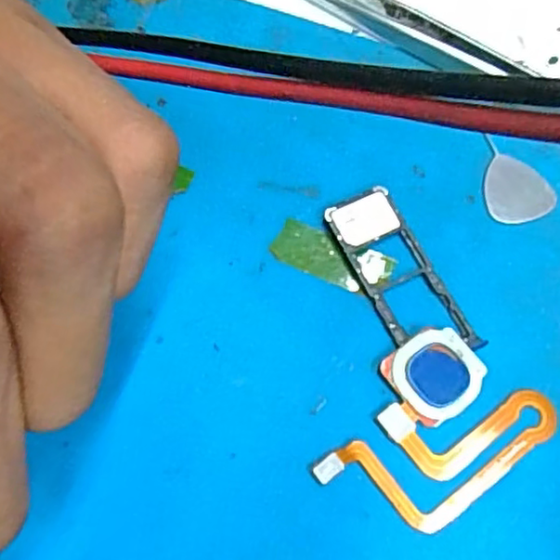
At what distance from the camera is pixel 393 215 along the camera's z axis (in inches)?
5.29

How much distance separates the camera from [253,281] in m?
0.132

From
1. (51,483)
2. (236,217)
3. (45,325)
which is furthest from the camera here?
(236,217)

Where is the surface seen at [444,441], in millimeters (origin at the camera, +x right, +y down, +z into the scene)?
(30, 30, 122)

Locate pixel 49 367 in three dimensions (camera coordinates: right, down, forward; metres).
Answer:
(-0.026, 0.010, 0.069)

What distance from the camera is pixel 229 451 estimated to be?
0.120 meters

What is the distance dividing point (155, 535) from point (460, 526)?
5.4cm

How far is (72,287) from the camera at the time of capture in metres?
0.064

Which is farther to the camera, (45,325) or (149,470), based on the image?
(149,470)

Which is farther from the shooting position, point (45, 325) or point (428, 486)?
point (428, 486)

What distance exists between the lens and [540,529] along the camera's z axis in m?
0.119

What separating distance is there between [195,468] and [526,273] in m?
0.077

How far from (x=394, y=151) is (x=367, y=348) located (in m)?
0.045

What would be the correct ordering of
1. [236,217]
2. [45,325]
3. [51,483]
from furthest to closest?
1. [236,217]
2. [51,483]
3. [45,325]

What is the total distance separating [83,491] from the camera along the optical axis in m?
0.114

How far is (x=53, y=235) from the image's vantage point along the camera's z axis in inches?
2.31

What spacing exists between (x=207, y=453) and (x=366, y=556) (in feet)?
0.108

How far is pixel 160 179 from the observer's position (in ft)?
0.274

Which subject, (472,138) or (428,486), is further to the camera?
(472,138)

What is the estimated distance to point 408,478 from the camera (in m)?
0.119

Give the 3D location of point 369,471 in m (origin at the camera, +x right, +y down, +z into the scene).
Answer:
(0.016, 0.035, 0.119)

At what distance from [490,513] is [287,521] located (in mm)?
36

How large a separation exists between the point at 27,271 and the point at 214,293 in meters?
0.071
